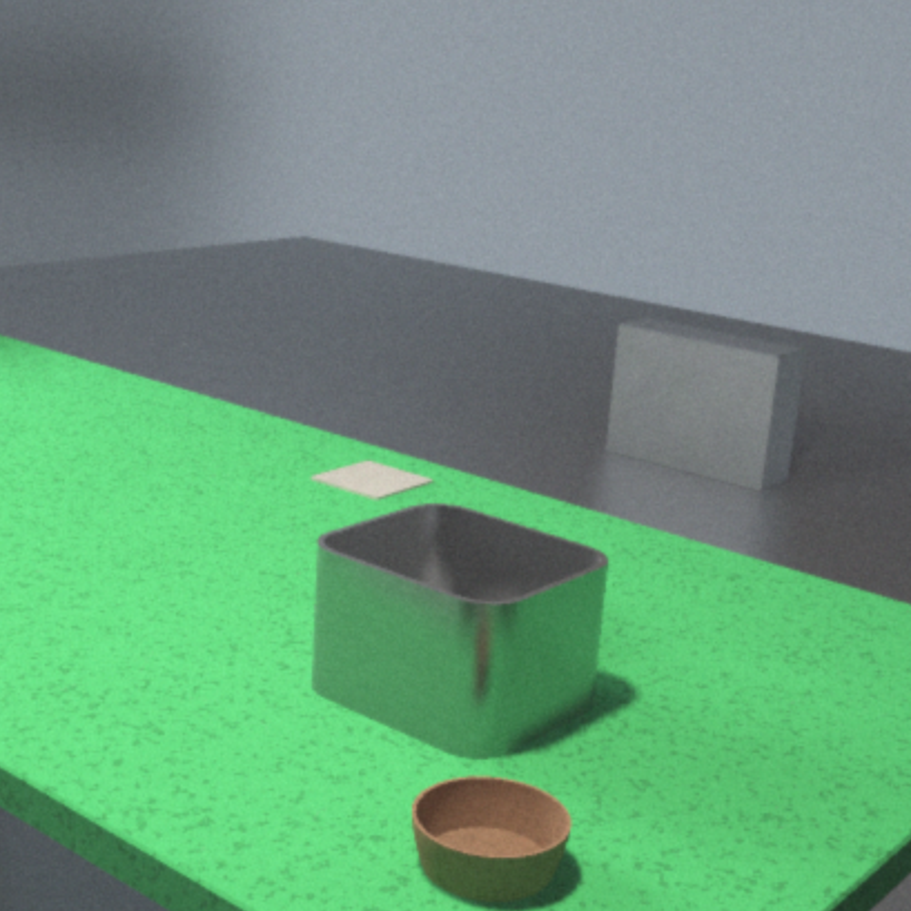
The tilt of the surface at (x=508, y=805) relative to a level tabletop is 77°.
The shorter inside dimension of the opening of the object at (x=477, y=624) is 12.7 cm.
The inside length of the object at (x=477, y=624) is 14.6 cm.
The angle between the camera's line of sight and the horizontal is 16°.
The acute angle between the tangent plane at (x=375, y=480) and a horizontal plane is 0°.
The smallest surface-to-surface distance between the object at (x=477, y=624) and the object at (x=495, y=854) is 7.6 cm.
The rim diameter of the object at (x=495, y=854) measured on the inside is 7.8 cm.
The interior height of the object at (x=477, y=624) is 9.5 cm.
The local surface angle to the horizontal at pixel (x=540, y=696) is 90°.
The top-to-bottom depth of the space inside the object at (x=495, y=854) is 2.6 cm.
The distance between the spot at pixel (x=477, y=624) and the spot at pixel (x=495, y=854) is 13.9 cm.
